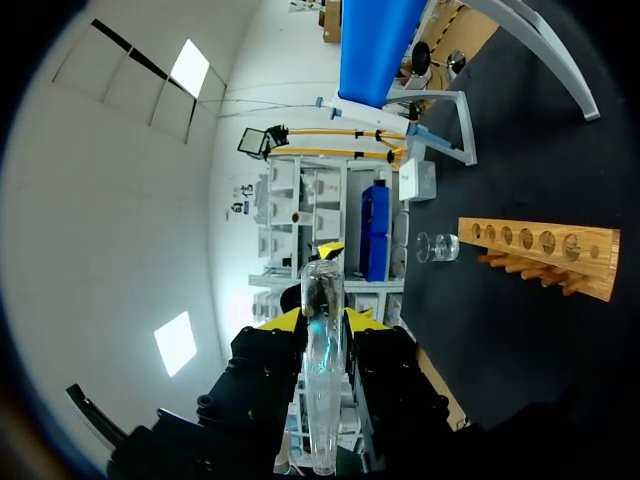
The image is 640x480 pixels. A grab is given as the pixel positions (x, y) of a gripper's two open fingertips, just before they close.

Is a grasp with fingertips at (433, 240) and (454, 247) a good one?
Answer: No

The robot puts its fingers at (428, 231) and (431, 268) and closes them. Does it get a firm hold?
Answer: Yes

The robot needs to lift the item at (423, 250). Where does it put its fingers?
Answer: [[432, 266], [433, 228]]

